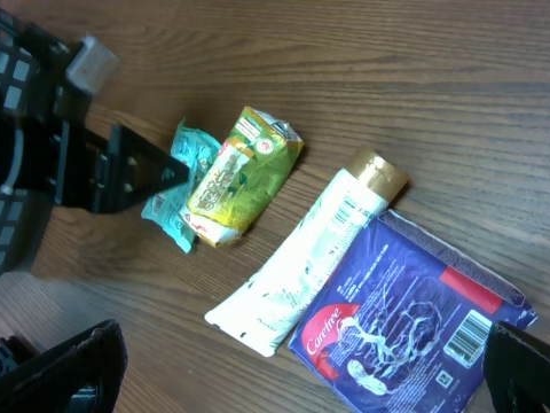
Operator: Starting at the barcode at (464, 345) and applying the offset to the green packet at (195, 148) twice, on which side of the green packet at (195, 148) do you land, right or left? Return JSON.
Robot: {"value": "left"}
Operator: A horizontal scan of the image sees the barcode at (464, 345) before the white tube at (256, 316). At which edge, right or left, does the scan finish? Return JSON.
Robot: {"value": "left"}
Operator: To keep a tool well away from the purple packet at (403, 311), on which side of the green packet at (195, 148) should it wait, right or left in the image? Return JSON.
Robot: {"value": "left"}
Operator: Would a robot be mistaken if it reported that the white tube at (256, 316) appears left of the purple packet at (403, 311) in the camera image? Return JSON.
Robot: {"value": "no"}
